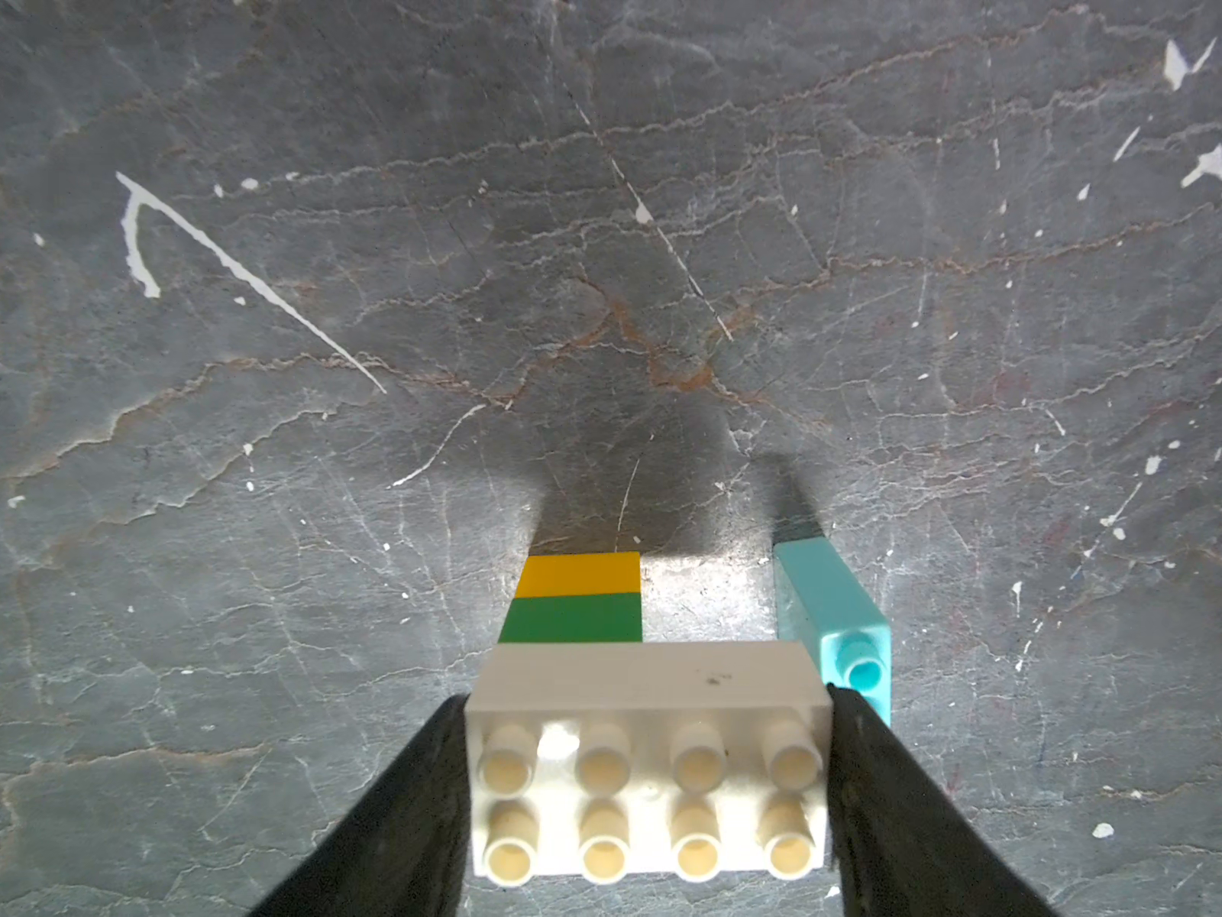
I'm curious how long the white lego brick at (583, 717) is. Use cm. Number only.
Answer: 5.8
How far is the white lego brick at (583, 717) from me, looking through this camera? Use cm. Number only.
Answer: 8.5
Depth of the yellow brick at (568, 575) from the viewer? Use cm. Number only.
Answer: 13.4
